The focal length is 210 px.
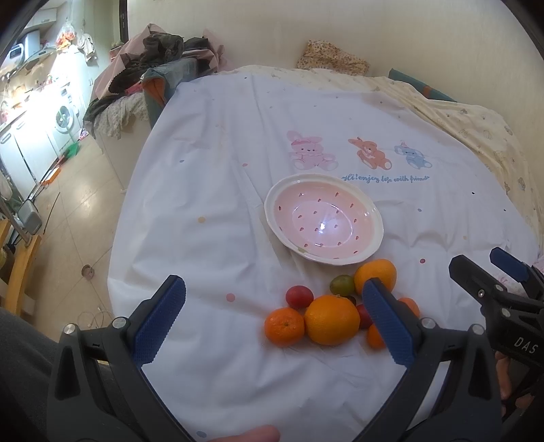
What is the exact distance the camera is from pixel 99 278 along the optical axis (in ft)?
2.305

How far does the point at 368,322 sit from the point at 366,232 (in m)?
0.158

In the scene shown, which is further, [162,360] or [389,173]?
[389,173]

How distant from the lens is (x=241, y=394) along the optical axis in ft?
0.495

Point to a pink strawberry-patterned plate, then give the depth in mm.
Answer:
(369, 221), 337 mm

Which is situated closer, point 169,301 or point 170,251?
point 169,301

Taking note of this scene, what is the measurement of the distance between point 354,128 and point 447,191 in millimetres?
340

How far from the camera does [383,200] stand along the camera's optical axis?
383 mm

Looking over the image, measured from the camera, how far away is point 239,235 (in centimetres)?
29.4

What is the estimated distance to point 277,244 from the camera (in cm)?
29.5

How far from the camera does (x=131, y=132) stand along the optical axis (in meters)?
0.633

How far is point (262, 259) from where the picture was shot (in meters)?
0.278

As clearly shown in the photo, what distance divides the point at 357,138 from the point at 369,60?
61.92 inches

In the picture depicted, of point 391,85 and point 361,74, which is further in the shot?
point 361,74

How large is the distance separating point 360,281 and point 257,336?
143 mm

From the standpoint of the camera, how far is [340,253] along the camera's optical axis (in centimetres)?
30.0

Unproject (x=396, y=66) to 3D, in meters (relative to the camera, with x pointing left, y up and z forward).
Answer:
(-1.023, 1.259, 1.172)

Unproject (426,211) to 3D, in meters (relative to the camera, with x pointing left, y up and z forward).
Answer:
(-0.332, 0.013, 0.365)
